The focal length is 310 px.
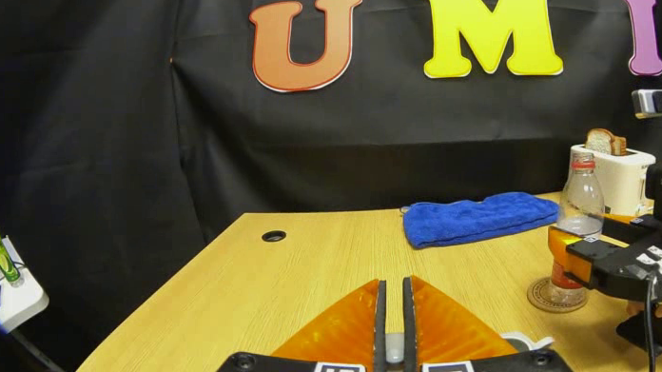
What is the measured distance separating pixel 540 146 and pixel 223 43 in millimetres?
862

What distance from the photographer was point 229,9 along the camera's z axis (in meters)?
0.68

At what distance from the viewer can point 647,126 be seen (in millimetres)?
454

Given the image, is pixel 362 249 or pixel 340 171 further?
pixel 340 171

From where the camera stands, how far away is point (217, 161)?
2.580 ft

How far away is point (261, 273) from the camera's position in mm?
479

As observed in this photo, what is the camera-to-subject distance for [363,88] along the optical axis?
2.104 feet

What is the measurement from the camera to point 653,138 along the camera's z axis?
1.504 ft

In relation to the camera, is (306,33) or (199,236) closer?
(306,33)

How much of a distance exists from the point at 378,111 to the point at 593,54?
56.7 centimetres

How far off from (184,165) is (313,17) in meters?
0.55

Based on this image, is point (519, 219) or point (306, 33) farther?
point (306, 33)

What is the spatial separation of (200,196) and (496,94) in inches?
32.00

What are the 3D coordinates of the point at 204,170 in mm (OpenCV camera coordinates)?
(-352, -39, 794)

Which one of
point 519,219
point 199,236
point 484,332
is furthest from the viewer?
point 199,236

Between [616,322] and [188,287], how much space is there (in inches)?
23.69

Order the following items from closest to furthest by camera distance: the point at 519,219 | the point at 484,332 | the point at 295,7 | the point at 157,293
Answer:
the point at 484,332 → the point at 157,293 → the point at 519,219 → the point at 295,7

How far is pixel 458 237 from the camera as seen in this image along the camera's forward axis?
0.50m

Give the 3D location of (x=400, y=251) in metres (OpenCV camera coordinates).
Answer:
(0.118, 0.133, 0.513)

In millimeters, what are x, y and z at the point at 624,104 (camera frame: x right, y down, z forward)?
(717, -216, 462)

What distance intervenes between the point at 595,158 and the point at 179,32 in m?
1.11

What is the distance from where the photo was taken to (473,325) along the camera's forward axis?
0.09 metres

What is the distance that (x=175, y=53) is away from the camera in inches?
27.82
